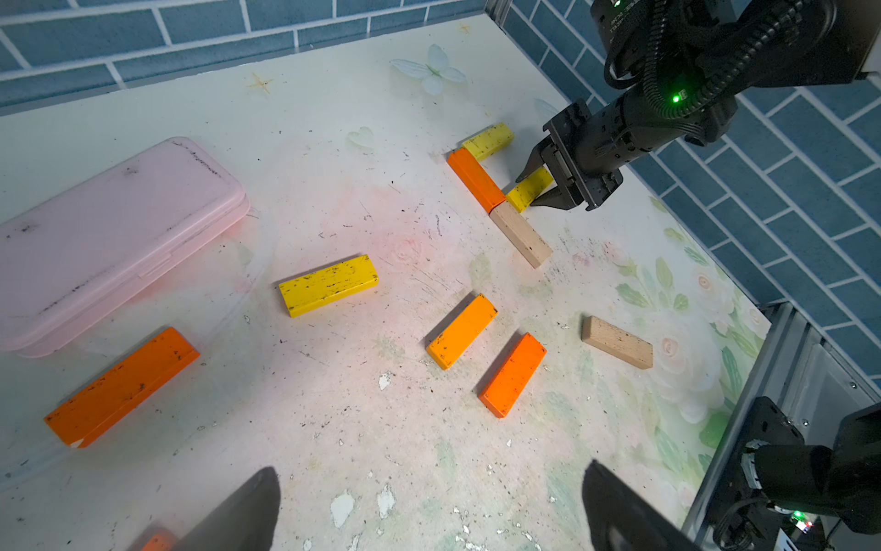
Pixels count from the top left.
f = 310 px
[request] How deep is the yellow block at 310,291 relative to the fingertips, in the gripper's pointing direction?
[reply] Projected onto the approach axis, the distance from the fingertips to the yellow block at 310,291 comes to 7.7 inches.
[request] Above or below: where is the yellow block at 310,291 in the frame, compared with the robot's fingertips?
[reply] In the frame, the yellow block at 310,291 is above the robot's fingertips.
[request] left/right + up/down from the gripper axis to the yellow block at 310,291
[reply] In gripper coordinates, pointing the fingers straight at the yellow block at 310,291 calls for a shift of 4.5 inches left and 1.6 inches down.
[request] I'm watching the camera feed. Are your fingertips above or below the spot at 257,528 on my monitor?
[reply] In the picture, the fingertips are above the spot at 257,528.
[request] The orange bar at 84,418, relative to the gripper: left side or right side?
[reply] The lateral correction needed for the orange bar at 84,418 is to the left.
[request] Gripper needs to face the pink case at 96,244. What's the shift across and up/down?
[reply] To face the pink case head-on, the hand should translate 10.3 inches left and 0.5 inches up.
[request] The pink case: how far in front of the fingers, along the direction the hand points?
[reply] For the fingertips to be even with the pink case, the arm must advance 6.7 inches.
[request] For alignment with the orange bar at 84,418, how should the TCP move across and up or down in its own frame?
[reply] The sideways and vertical offset from the gripper's axis to the orange bar at 84,418 is 9.6 inches left and 3.2 inches down.
